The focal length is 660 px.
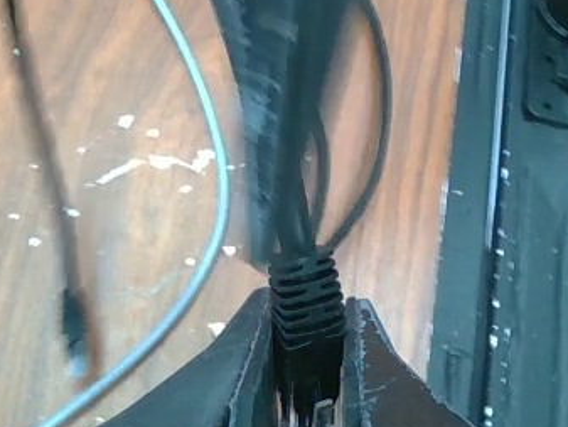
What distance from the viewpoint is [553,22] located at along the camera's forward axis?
1.512ft

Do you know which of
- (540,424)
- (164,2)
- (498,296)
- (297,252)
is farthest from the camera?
(164,2)

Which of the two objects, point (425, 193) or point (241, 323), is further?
point (425, 193)

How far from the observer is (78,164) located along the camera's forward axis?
15.83 inches

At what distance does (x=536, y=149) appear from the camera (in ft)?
1.440

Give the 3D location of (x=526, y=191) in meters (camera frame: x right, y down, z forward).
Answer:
(0.163, -0.015, 0.427)

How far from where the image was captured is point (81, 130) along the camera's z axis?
41.0cm

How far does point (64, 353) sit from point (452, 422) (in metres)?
0.321

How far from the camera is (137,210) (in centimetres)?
39.6

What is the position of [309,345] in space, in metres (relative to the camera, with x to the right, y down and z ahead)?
(0.005, 0.023, 0.117)

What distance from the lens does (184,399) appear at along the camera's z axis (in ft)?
0.289

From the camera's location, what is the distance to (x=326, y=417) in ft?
0.415

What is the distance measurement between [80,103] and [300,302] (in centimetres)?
33.6

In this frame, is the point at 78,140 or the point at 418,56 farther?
the point at 418,56

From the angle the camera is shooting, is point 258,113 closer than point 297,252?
Yes

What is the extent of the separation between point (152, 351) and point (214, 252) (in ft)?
0.214

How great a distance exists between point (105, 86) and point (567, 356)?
331 millimetres

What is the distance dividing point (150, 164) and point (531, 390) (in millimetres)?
266

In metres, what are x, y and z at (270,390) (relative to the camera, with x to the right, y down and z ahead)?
(-0.002, 0.029, 0.109)

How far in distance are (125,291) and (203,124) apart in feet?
0.376

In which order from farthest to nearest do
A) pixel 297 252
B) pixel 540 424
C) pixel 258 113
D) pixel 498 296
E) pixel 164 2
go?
pixel 164 2 → pixel 498 296 → pixel 540 424 → pixel 297 252 → pixel 258 113

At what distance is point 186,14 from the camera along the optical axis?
0.448 metres

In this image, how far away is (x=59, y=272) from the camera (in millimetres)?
379
